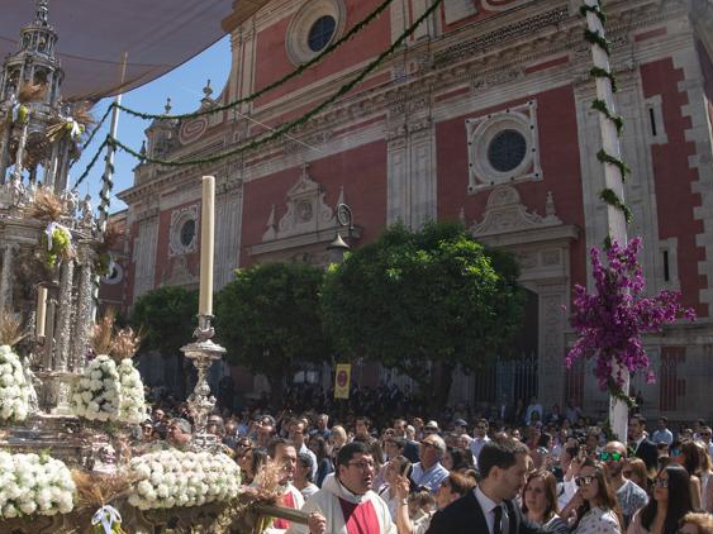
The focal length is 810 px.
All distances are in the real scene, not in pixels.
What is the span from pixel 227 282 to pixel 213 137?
8.50 metres

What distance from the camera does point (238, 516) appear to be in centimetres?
533

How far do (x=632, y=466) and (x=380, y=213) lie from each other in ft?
73.8

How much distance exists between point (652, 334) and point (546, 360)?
3.24 meters

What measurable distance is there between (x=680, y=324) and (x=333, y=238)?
39.8 feet

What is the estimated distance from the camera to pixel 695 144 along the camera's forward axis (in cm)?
2457

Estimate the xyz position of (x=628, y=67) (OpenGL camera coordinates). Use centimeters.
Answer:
(805, 608, -2577)

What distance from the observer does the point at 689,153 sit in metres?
24.6

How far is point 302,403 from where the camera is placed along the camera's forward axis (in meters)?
28.7

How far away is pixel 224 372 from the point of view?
33.2m

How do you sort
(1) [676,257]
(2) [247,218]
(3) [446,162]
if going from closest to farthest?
(1) [676,257]
(3) [446,162]
(2) [247,218]

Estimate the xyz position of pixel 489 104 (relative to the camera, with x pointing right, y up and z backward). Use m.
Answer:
(4.41, 5.61, -28.45)

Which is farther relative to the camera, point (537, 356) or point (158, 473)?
point (537, 356)

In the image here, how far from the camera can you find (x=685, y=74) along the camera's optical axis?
980 inches

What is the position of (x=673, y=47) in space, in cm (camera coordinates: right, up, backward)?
(909, 650, -2520)

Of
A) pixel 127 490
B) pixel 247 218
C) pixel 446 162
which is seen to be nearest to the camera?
pixel 127 490

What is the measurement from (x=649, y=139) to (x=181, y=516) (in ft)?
75.5

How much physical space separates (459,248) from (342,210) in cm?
780

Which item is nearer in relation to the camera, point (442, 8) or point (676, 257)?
point (676, 257)

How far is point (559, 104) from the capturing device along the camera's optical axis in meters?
26.9

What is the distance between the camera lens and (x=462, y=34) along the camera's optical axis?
29450mm

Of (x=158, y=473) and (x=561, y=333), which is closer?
(x=158, y=473)

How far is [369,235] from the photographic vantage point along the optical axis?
99.5 ft
